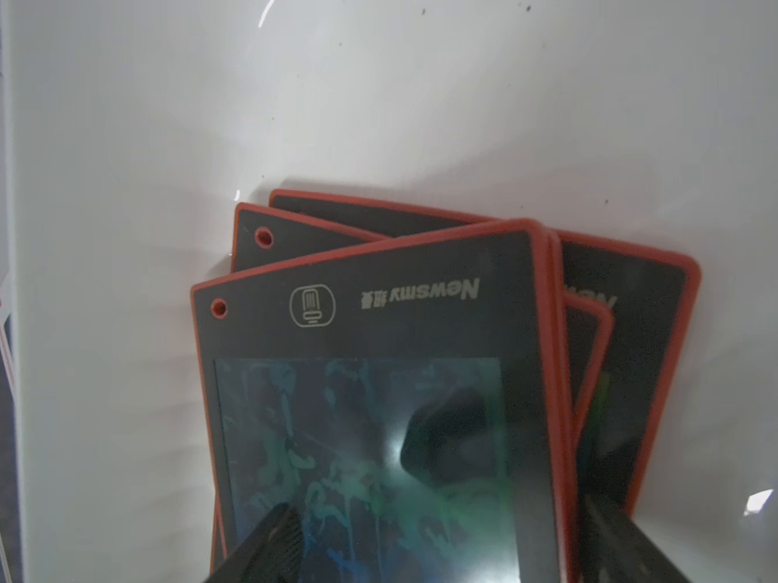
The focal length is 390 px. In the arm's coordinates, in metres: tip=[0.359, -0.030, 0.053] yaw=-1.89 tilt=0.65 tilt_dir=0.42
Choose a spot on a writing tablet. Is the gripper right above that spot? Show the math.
Writing tablet: pixel (360, 452)
Spot straight below the gripper: (408, 511)
Offset right in the image: about -0.014 m
Offset up in the image: about 0.011 m
Image right, in the arm's axes = (cos(yaw), sin(yaw)) = (cos(-1.89), sin(-1.89)) = (-0.314, -0.949)
Image up, in the arm's axes = (-sin(yaw), cos(yaw)) = (0.949, -0.314)
Move = offset right * image right + offset up * image up = -0.014 * (-0.314, -0.949) + 0.011 * (0.949, -0.314) = (0.015, 0.010) m
New position = tip + move = (0.359, -0.030) + (0.015, 0.010) = (0.374, -0.020) m
Distance to move = sqrt(0.015^2 + 0.010^2) = 0.018 m
Lined up (within 0.02 m)? 0.018 < 0.02, so yes
